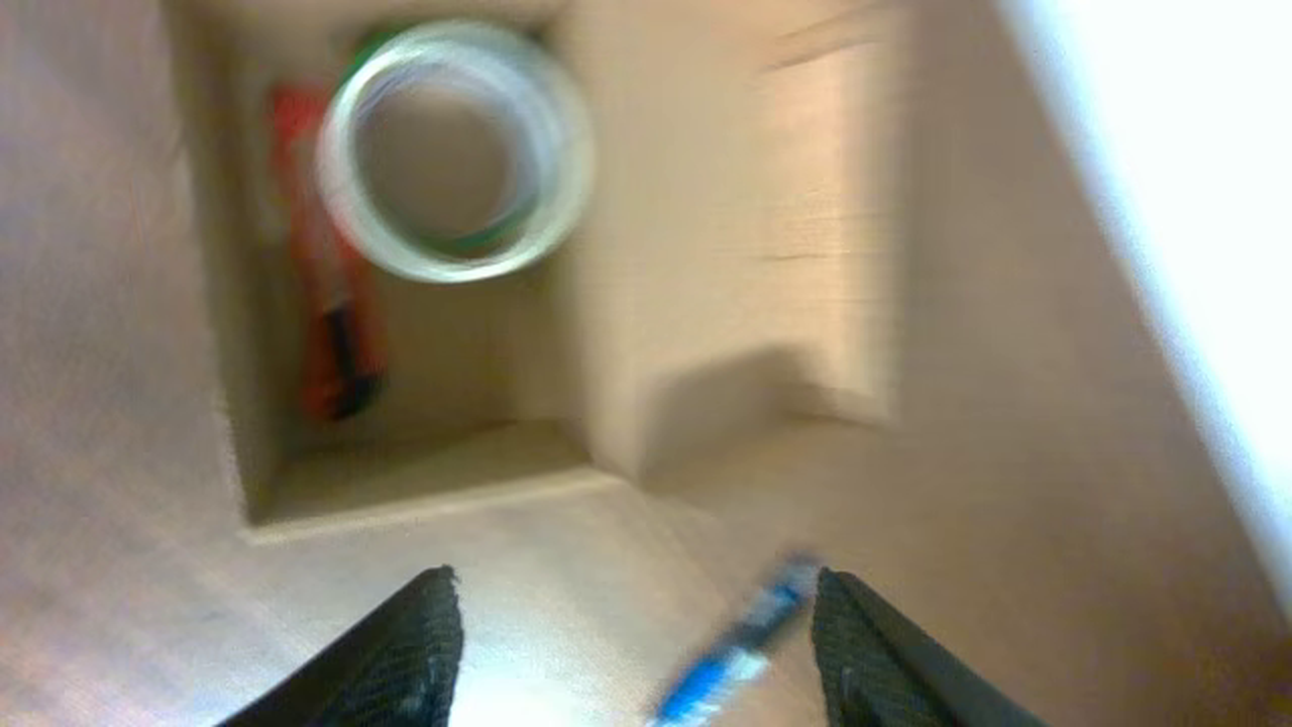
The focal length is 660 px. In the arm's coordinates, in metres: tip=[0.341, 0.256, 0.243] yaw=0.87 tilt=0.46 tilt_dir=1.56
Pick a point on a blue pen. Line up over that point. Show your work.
Blue pen: pixel (729, 667)
Where the gripper would land: (464, 363)
Offset right in the image ≈ 0.153 m
Offset up in the image ≈ -0.197 m
Image right, in the arm's axes = (cos(yaw), sin(yaw)) = (cos(0.87), sin(0.87)) = (0.645, 0.764)
Image up, in the arm's axes = (-sin(yaw), cos(yaw)) = (-0.764, 0.645)
Move = offset right · image right + offset up · image up = 0.153 · (0.645, 0.764) + (-0.197) · (-0.764, 0.645) = (0.249, -0.010) m
New position = tip + move = (0.341, 0.256) + (0.249, -0.010) = (0.590, 0.246) m
Distance to move = √(0.249² + (-0.010)²) = 0.249 m
Lined up already (within 0.02 m)? 0.249 ≥ 0.02, so no
